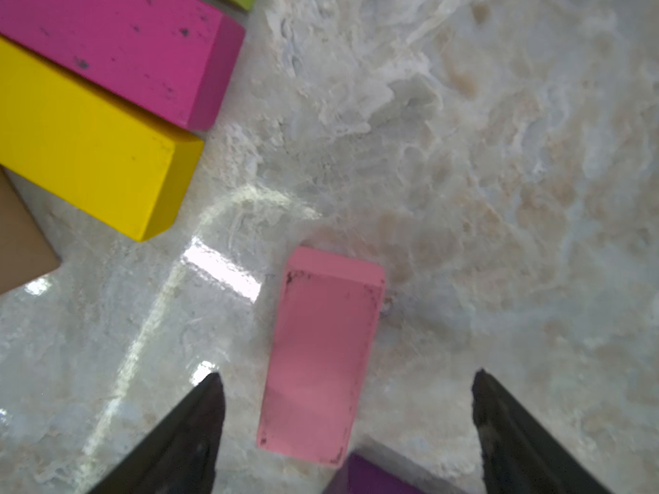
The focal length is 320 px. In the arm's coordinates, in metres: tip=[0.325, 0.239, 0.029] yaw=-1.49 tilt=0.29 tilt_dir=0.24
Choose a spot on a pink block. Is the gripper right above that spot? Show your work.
Pink block: at (321, 356)
Spot straight below the gripper: (355, 386)
Offset right in the image ~ -0.010 m
Offset up in the image ~ 0.009 m
Image right, in the arm's axes = (cos(yaw), sin(yaw)) = (cos(-1.49), sin(-1.49)) = (0.081, -0.997)
Image up, in the arm's axes = (-sin(yaw), cos(yaw)) = (0.997, 0.081)
Move = offset right * image right + offset up * image up = -0.010 * (0.081, -0.997) + 0.009 * (0.997, 0.081) = (0.008, 0.011) m
New position = tip + move = (0.325, 0.239) + (0.008, 0.011) = (0.333, 0.250) m
Distance to move = sqrt(0.008**2 + 0.011**2) = 0.014 m
Lined up (within 0.02 m)? 0.014 < 0.02, so yes
